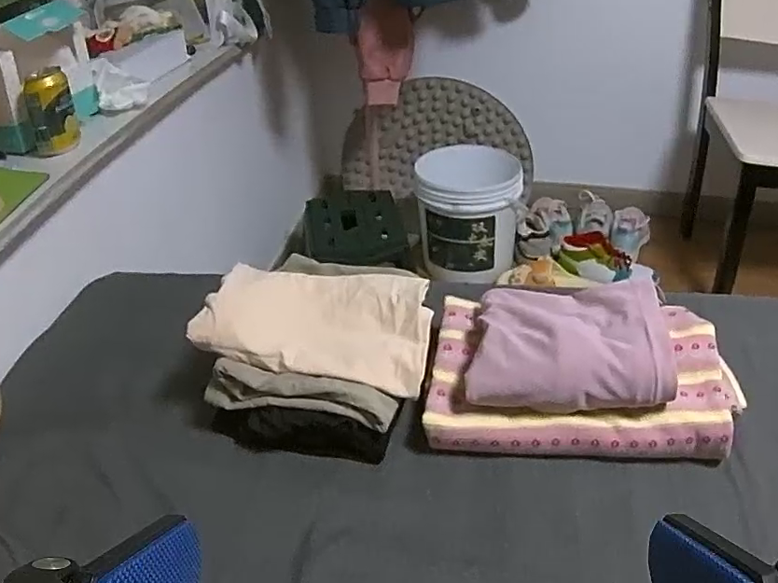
(1) Answer right or left: where is the cream-white garment at 345,326 relative to the pink garment at 553,352 in the photo?
Solution: Left.
(2) Is the pink garment at 553,352 slimmer than 10 inches?
Solution: Yes.
